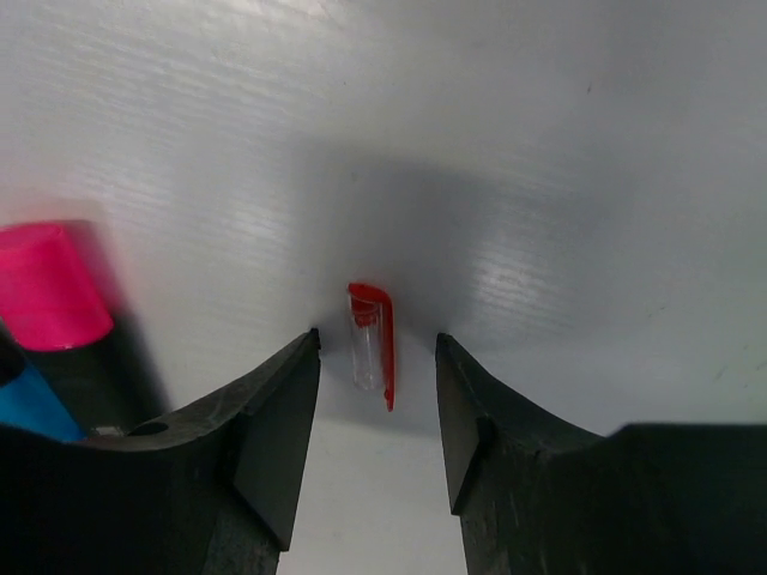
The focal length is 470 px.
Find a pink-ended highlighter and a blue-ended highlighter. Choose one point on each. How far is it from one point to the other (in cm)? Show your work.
Pink-ended highlighter: pixel (54, 314), depth ~ 12.6 cm
Blue-ended highlighter: pixel (30, 407), depth ~ 15.0 cm
Gap across the image ~ 4.1 cm
Depth gap = 15.0 - 12.6 = 2.4 cm
Total distance = sqrt(gap across the image**2 + depth gap**2) = sqrt(4.1**2 + 2.4**2) = 4.8 cm
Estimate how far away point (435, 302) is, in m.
0.142
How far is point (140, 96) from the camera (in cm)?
11.1
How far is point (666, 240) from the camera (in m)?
0.130
